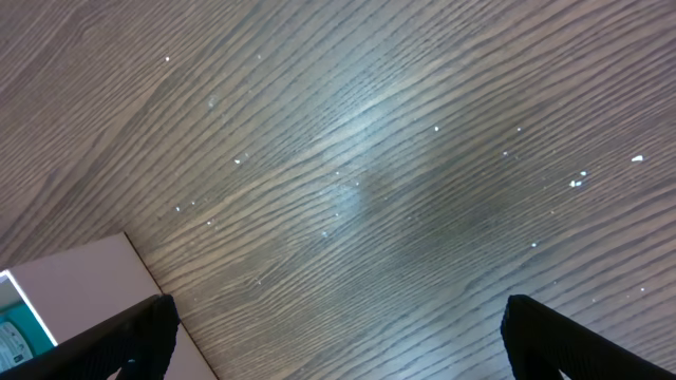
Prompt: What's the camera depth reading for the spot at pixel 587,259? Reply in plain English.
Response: The camera sees the spot at pixel 587,259 at a depth of 25.7 centimeters.

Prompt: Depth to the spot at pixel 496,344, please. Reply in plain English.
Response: The estimated depth of the spot at pixel 496,344 from the camera is 27.9 centimeters.

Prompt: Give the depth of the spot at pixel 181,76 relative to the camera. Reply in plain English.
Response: The spot at pixel 181,76 lies at roughly 30.0 centimeters from the camera.

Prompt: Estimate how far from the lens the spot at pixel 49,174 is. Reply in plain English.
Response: The distance from the camera to the spot at pixel 49,174 is 34.1 centimeters.

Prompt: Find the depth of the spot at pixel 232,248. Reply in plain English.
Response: The depth of the spot at pixel 232,248 is 31.3 centimeters.

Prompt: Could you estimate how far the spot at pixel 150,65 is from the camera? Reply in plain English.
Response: The estimated depth of the spot at pixel 150,65 from the camera is 30.5 centimeters.

